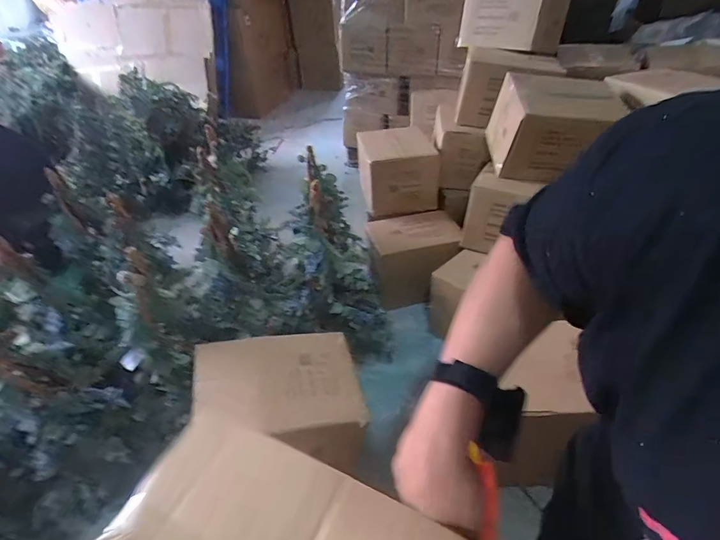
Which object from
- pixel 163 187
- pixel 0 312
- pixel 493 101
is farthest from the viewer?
pixel 163 187

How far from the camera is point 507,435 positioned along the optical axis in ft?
1.341

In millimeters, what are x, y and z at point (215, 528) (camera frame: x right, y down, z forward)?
(-131, 234, 371)

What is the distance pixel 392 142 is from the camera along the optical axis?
1526mm

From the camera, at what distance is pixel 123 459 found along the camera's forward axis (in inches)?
39.95

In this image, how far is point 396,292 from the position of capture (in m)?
1.517

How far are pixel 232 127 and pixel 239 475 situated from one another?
91.39 inches

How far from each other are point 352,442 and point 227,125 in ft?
6.939

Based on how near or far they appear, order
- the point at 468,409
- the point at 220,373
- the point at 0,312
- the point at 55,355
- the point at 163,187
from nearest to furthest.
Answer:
the point at 468,409, the point at 220,373, the point at 55,355, the point at 0,312, the point at 163,187

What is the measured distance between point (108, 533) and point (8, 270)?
3.044 feet

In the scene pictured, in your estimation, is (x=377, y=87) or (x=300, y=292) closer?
(x=300, y=292)

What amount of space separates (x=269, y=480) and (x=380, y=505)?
11.0 centimetres

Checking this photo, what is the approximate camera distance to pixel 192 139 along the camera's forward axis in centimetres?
205.7

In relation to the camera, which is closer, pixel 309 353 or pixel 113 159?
pixel 309 353

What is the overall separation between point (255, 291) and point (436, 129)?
0.926 meters

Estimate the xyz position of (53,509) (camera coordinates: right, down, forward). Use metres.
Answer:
(-0.740, 0.579, 0.987)

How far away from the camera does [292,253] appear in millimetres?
1177

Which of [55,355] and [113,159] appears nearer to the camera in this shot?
[55,355]

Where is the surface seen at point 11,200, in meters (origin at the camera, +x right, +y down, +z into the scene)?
(-1.044, -0.207, 1.222)

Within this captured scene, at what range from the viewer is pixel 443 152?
4.952 ft

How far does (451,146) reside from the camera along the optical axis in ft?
4.900

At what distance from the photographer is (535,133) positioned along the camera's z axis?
114.9 cm

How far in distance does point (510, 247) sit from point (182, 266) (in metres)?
1.129
